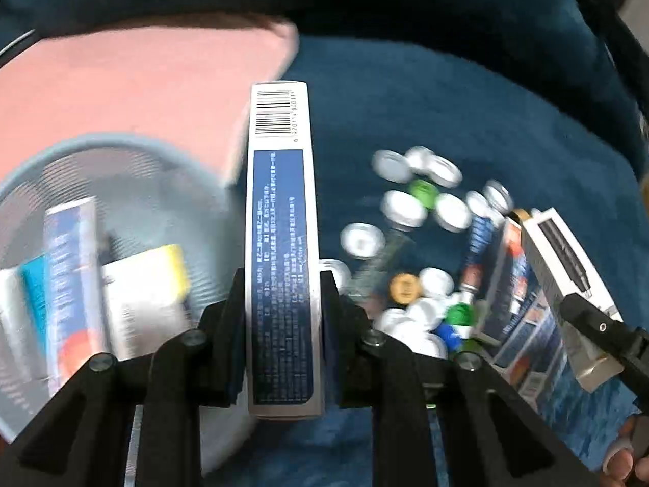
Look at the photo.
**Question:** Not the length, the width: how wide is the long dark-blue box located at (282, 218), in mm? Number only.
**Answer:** 26

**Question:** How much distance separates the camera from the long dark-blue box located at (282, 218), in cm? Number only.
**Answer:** 11.3

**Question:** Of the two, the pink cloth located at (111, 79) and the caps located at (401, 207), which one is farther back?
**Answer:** pink cloth

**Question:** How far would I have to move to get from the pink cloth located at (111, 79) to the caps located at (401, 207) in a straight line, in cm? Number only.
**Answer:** 38.2

